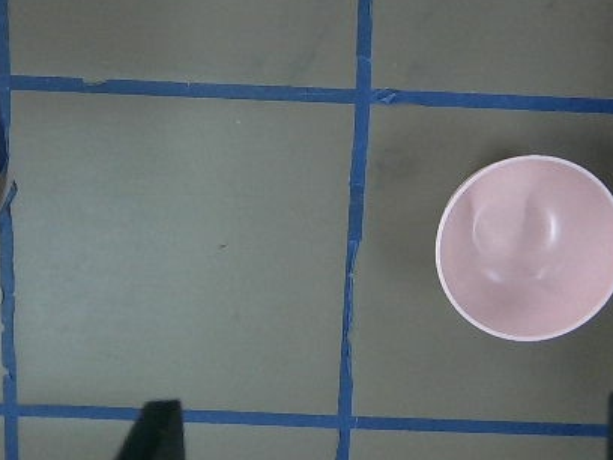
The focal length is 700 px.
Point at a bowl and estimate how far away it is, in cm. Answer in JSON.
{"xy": [532, 233], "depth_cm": 49.5}
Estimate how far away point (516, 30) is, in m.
0.47
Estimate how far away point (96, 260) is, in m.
0.49
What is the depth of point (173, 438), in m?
0.14
